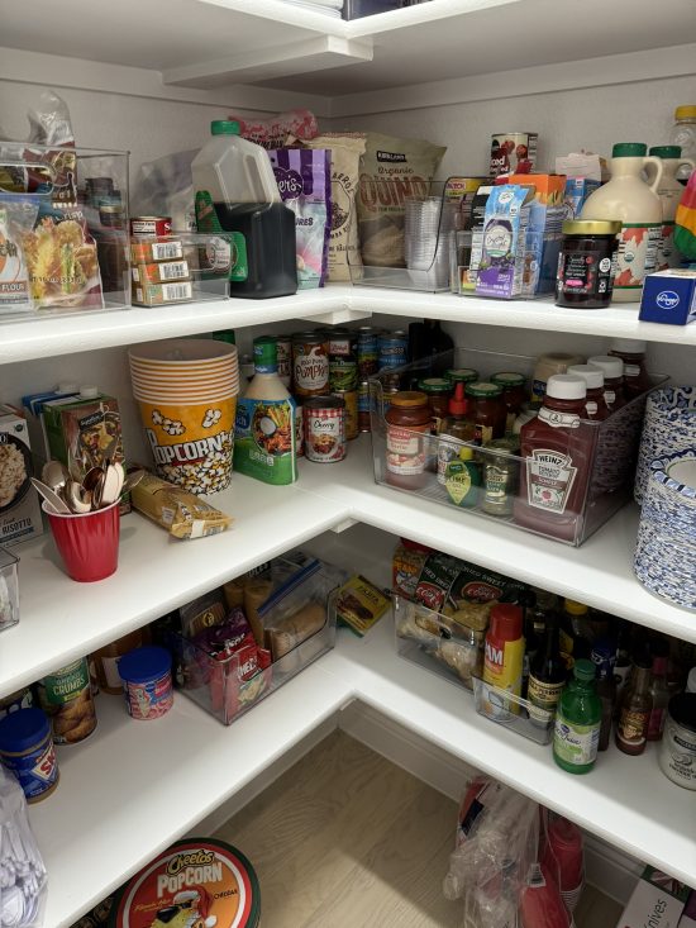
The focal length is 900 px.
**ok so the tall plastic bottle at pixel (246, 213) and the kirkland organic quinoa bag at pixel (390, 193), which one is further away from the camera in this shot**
the kirkland organic quinoa bag

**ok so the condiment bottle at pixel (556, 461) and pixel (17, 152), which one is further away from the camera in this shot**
the condiment bottle at pixel (556, 461)

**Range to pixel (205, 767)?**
140.7 cm

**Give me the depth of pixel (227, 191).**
132.8 cm

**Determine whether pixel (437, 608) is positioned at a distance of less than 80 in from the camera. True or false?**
true

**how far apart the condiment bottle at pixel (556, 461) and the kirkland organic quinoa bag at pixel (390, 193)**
54.7 cm

